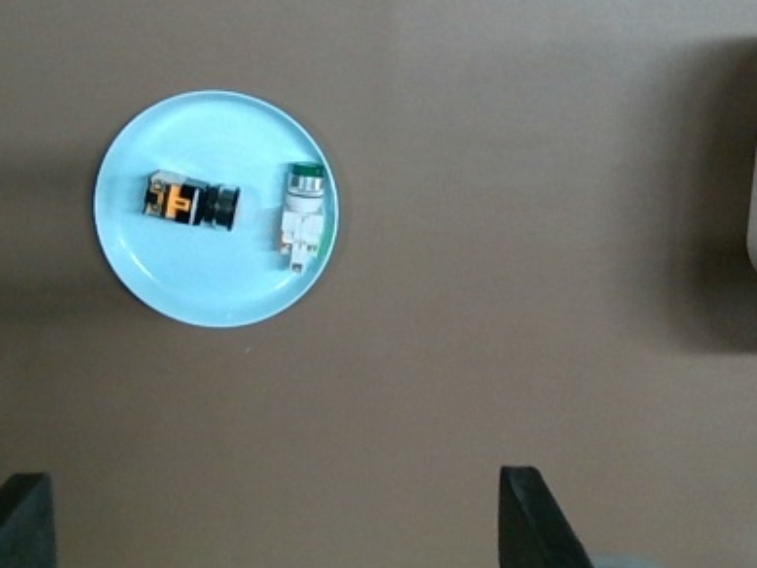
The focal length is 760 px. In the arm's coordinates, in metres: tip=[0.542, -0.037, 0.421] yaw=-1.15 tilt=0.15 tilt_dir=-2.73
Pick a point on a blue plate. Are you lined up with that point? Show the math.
Blue plate: pixel (203, 275)
Spot straight below the gripper: (315, 155)
Gap right in the image ≈ -0.091 m
Gap up in the image ≈ -0.096 m
Image right, in the arm's axes = (cos(yaw), sin(yaw)) = (cos(-1.15), sin(-1.15)) = (0.408, -0.913)
Image up, in the arm's axes = (-sin(yaw), cos(yaw)) = (0.913, 0.408)
Move = gap right × image right + gap up × image up = -0.091 × (0.408, -0.913) + (-0.096) × (0.913, 0.408) = (-0.125, 0.044) m
Target = tip + move = (0.542, -0.037) + (-0.125, 0.044) = (0.417, 0.007) m
Distance to move = √((-0.125)² + 0.044²) = 0.133 m
Lined up (within 0.02 m)? 0.133 ≥ 0.02, so no
